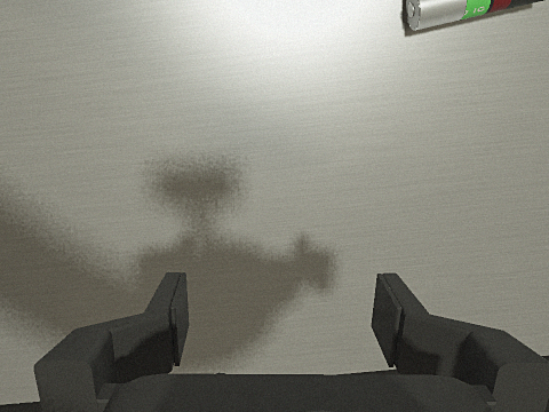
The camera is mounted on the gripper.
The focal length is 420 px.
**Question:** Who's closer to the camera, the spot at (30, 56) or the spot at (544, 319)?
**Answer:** spot at (30, 56)

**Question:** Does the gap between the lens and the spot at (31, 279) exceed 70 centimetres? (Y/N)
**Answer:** N

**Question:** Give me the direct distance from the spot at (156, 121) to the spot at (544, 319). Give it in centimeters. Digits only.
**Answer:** 30.5

